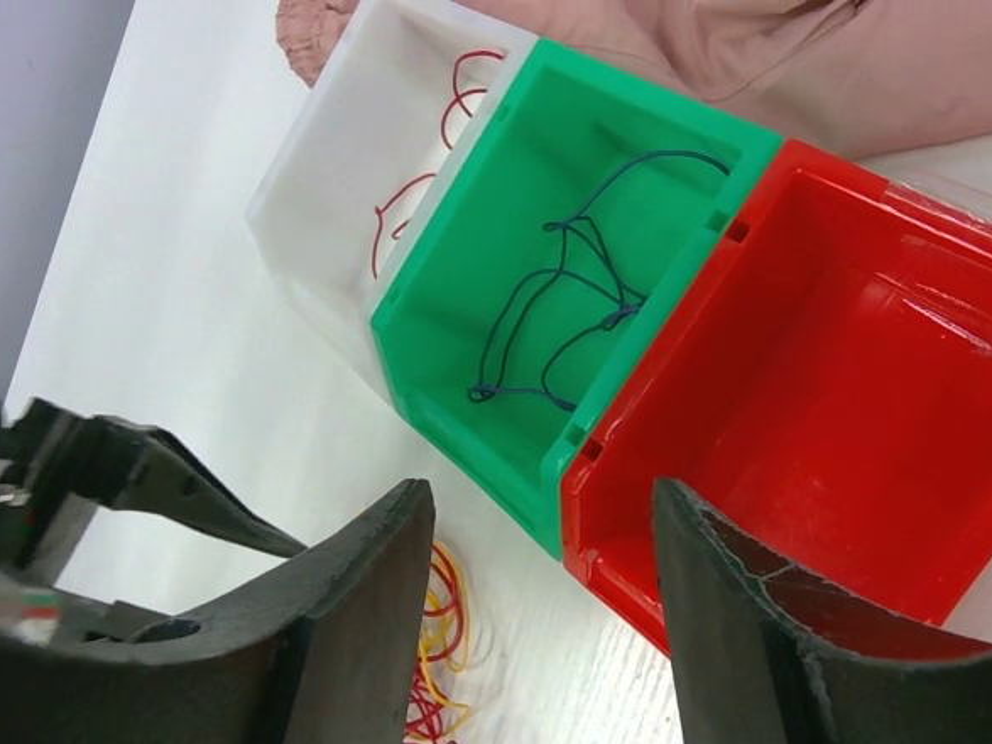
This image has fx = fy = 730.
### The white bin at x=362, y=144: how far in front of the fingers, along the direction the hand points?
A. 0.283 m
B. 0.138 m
A

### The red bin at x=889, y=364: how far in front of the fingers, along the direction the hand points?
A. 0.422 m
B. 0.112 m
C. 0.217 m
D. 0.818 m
B

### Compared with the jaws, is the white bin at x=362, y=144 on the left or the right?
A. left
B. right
A

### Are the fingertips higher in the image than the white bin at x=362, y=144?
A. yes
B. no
B

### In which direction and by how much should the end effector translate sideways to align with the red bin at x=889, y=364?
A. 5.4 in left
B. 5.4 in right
B

